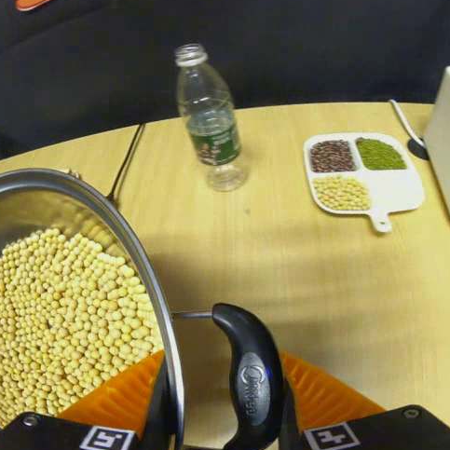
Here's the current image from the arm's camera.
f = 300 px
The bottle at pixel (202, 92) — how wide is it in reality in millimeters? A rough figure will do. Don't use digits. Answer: fifty-five millimetres
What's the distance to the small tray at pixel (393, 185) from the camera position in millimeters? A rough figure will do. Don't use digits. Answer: three hundred thirty-three millimetres
